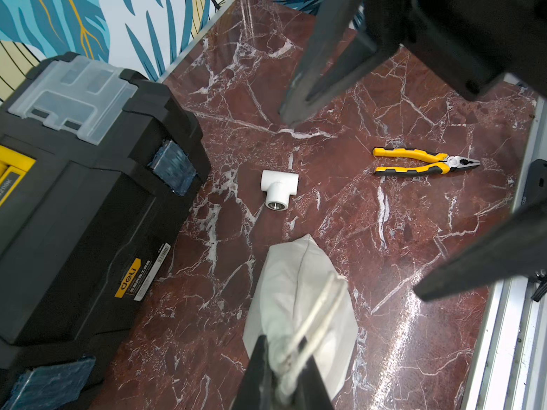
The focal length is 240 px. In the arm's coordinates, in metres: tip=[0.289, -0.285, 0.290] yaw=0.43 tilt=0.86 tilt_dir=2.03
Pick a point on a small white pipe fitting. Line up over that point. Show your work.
Small white pipe fitting: pixel (279, 183)
Where the gripper would land: (280, 343)
Gap right in the picture ≈ -0.010 m
Gap up in the picture ≈ 0.198 m
Picture right, in the arm's axes = (cos(yaw), sin(yaw)) = (cos(0.43), sin(0.43)) = (0.909, 0.417)
Picture up, in the arm's axes = (-sin(yaw), cos(yaw)) = (-0.417, 0.909)
Move = gap right * picture right + gap up * picture up = -0.010 * (0.909, 0.417) + 0.198 * (-0.417, 0.909) = (-0.092, 0.176) m
New position = tip + move = (0.289, -0.285) + (-0.092, 0.176) = (0.197, -0.109) m
Distance to move = sqrt((-0.092)^2 + 0.176^2) = 0.199 m
Already lined up (within 0.02 m)? 0.199 >= 0.02, so no
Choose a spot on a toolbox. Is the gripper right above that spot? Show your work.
Toolbox: pixel (77, 174)
Where the gripper would land: (280, 343)
Gap right in the picture ≈ -0.210 m
Gap up in the picture ≈ 0.135 m
Picture right, in the arm's axes = (cos(yaw), sin(yaw)) = (cos(0.43), sin(0.43)) = (0.909, 0.417)
Picture up, in the arm's axes = (-sin(yaw), cos(yaw)) = (-0.417, 0.909)
Move = gap right * picture right + gap up * picture up = -0.210 * (0.909, 0.417) + 0.135 * (-0.417, 0.909) = (-0.247, 0.035) m
New position = tip + move = (0.289, -0.285) + (-0.247, 0.035) = (0.042, -0.250) m
Distance to move = sqrt((-0.247)^2 + 0.035^2) = 0.249 m
Lined up (within 0.02 m)? 0.249 >= 0.02, so no
